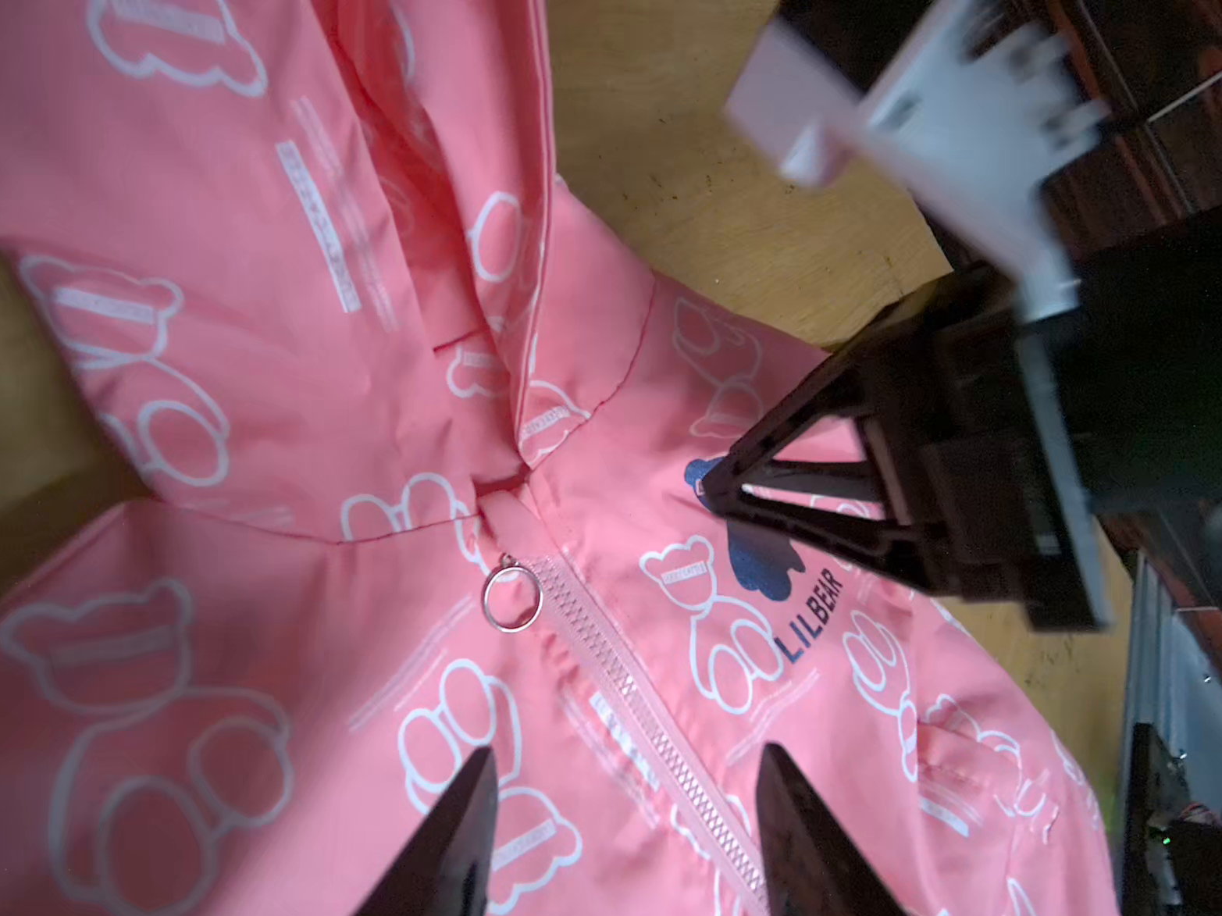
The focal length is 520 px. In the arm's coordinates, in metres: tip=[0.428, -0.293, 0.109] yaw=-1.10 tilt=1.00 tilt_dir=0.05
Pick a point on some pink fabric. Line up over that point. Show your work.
Pink fabric: at (398, 382)
Spot straight below the gripper: (490, 745)
Error right in the image ≈ -0.037 m
Error up in the image ≈ 0.095 m
Image right, in the arm's axes = (cos(yaw), sin(yaw)) = (cos(-1.10), sin(-1.10)) = (0.454, -0.891)
Image up, in the arm's axes = (-sin(yaw), cos(yaw)) = (0.891, 0.454)
Move = error right * image right + error up * image up = -0.037 * (0.454, -0.891) + 0.095 * (0.891, 0.454) = (0.068, 0.076) m
New position = tip + move = (0.428, -0.293) + (0.068, 0.076) = (0.496, -0.217) m
Length of the move = sqrt(0.068^2 + 0.076^2) = 0.102 m
Lined up to begin with (within 0.02 m)? 0.102 >= 0.02, so no
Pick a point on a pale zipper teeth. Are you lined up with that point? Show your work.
Pale zipper teeth: at (611, 675)
Spot straight below the gripper: (490, 745)
Error right in the image ≈ 0.045 m
Error up in the image ≈ 0.018 m
Image right, in the arm's axes = (cos(yaw), sin(yaw)) = (cos(-1.10), sin(-1.10)) = (0.454, -0.891)
Image up, in the arm's axes = (-sin(yaw), cos(yaw)) = (0.891, 0.454)
Move = error right * image right + error up * image up = 0.045 * (0.454, -0.891) + 0.018 * (0.891, 0.454) = (0.036, -0.032) m
New position = tip + move = (0.428, -0.293) + (0.036, -0.032) = (0.464, -0.325) m
Length of the move = sqrt(0.036^2 + (-0.032)^2) = 0.048 m
Lined up (within 0.02 m)? 0.048 >= 0.02, so no
